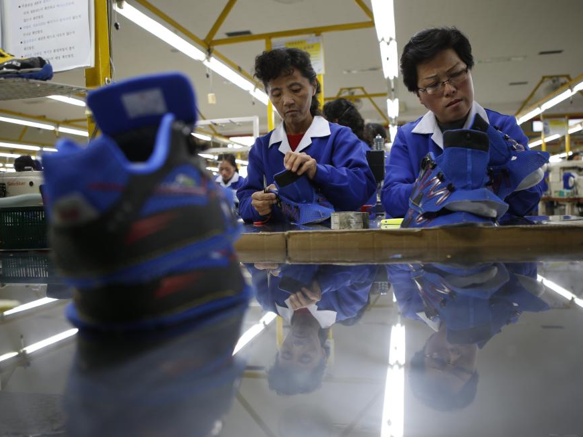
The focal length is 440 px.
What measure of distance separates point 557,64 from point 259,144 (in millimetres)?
8982

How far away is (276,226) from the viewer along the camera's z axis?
1639 mm

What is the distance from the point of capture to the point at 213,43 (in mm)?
5068

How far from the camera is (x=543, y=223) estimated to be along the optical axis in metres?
1.18

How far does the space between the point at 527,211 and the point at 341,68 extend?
7768mm

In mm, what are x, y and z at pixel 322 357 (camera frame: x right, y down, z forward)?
(29, 127, 400)

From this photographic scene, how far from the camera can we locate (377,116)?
1364cm

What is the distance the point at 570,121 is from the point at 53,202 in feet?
48.0

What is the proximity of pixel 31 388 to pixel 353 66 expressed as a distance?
8927 millimetres

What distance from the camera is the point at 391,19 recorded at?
442 centimetres

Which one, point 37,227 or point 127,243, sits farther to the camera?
point 37,227

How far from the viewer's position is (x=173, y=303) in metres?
0.42

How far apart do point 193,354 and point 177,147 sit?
0.19 m

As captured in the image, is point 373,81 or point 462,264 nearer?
point 462,264

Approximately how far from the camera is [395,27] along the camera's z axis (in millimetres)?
6808

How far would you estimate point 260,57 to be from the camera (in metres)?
1.85

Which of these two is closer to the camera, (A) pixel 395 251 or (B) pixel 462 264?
(B) pixel 462 264

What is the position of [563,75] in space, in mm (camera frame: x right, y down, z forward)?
(5928, -3109, 9464)

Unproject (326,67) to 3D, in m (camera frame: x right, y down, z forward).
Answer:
(0.69, -2.97, 8.61)

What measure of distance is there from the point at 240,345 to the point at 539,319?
0.34 metres

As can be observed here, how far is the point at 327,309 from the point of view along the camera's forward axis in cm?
57

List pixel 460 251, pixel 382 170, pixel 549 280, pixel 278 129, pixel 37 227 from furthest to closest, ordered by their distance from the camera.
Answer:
1. pixel 382 170
2. pixel 278 129
3. pixel 37 227
4. pixel 460 251
5. pixel 549 280

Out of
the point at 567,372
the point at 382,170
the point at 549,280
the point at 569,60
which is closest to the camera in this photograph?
the point at 567,372
